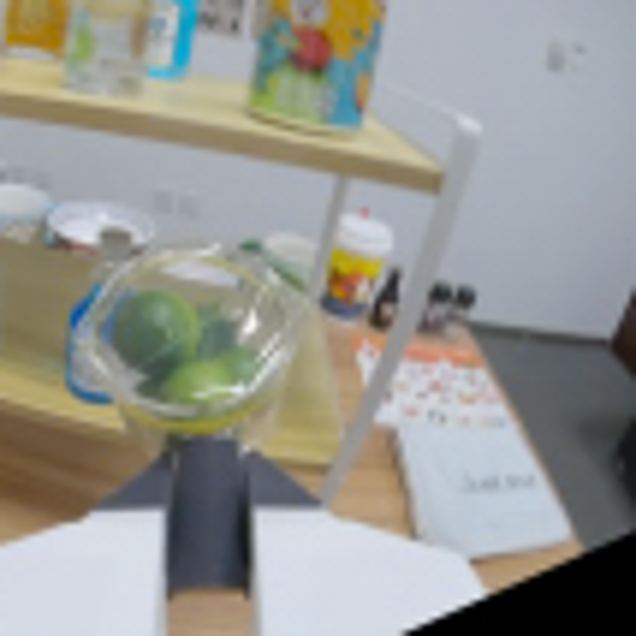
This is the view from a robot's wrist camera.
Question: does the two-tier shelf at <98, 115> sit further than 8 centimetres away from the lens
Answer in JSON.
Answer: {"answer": true}

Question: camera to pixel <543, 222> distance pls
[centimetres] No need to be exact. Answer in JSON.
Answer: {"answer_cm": 232}

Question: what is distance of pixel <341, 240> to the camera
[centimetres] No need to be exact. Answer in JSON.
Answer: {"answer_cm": 70}

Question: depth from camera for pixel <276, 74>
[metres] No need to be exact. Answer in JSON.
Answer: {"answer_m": 0.20}

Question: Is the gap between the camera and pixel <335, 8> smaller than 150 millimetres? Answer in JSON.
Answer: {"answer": false}

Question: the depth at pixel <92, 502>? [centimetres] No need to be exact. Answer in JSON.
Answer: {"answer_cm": 39}

